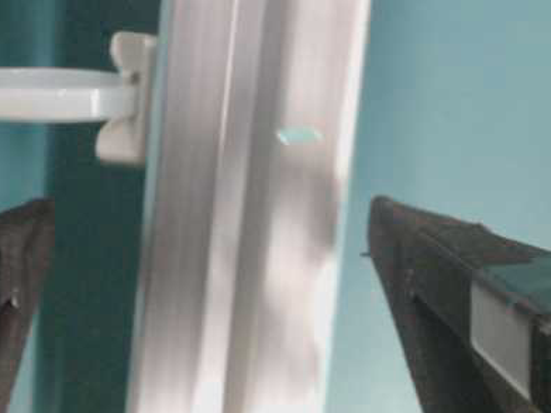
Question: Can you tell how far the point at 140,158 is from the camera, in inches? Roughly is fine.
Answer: 5 inches

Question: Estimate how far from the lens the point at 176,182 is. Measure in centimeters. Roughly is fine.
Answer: 13 centimeters

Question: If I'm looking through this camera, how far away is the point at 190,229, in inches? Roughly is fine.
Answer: 5 inches

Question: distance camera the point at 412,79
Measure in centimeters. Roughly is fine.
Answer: 19 centimeters

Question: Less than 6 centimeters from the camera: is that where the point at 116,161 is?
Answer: no

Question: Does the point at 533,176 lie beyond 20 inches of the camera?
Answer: no

